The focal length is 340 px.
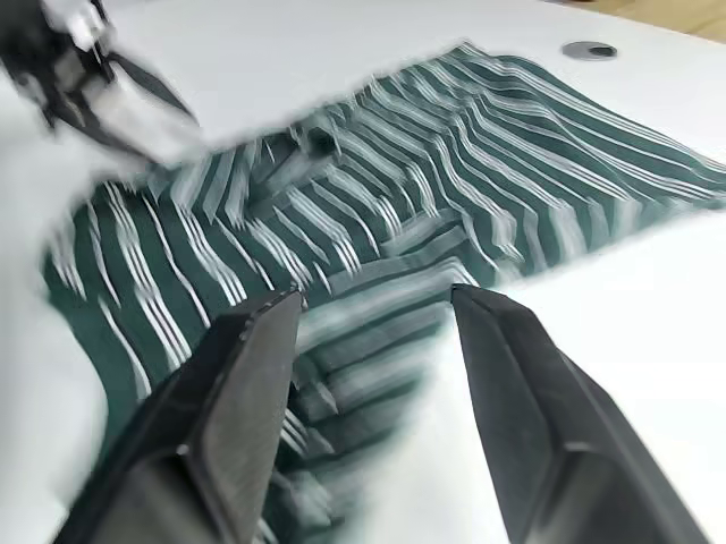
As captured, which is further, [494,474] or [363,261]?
[363,261]

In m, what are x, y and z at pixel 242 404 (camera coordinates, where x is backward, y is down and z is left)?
(-0.063, 0.021, 0.023)

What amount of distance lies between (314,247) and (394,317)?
77mm

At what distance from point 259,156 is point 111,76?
115mm

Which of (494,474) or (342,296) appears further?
(342,296)

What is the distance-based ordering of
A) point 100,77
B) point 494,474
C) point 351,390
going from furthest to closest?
1. point 100,77
2. point 351,390
3. point 494,474

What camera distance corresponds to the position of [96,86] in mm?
250

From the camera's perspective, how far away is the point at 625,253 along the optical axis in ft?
0.69

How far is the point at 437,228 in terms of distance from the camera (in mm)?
233

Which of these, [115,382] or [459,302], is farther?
[115,382]

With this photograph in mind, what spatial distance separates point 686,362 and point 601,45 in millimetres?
370

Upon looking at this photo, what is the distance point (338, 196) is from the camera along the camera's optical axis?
262mm

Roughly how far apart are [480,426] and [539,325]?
27 millimetres

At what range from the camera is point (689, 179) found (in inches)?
9.40

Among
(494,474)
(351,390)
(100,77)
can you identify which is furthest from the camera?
(100,77)

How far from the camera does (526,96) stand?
32.0cm

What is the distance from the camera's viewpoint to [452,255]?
21.8cm

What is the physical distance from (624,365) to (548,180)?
14.1cm

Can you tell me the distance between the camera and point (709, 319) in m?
0.18

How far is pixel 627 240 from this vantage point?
21.6cm

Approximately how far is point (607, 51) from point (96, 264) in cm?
51.6

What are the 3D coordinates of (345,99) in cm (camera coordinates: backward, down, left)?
(-34.7, -19.0, 2.1)

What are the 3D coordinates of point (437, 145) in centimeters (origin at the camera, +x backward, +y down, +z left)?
(-29.1, -12.0, -6.0)
